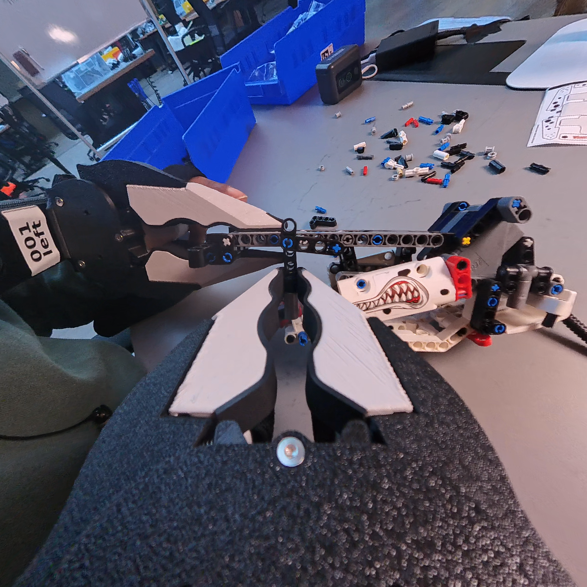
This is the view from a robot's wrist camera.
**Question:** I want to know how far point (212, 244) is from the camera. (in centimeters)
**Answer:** Around 14.6 cm.

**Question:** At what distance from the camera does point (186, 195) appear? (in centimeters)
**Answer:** Around 15.1 cm.

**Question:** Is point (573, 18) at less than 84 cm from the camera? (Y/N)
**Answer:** Y.

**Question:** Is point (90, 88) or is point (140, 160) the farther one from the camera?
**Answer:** Point (90, 88).

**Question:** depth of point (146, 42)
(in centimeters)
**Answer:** Around 210.8 cm.

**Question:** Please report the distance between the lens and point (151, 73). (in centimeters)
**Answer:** Around 223.0 cm.

